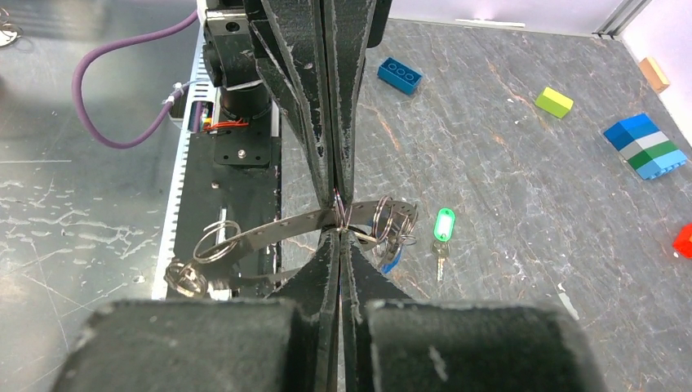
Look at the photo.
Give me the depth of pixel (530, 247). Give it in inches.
About 18.3 inches.
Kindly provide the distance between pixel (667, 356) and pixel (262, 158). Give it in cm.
Estimated: 55.1 centimetres.
